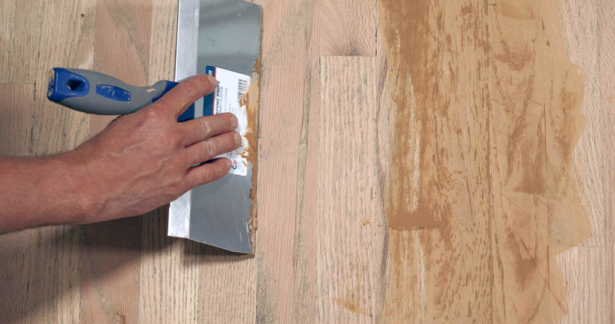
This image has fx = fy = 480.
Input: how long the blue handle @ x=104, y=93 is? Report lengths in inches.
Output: 4.9 inches
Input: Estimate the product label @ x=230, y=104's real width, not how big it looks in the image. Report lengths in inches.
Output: 1.8 inches
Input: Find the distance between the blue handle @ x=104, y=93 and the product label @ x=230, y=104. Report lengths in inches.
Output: 5.4 inches
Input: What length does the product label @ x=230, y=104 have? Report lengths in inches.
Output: 4.5 inches
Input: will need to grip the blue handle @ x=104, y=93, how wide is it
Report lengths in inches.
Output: 1.3 inches
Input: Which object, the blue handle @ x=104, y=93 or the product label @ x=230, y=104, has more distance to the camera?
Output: the product label
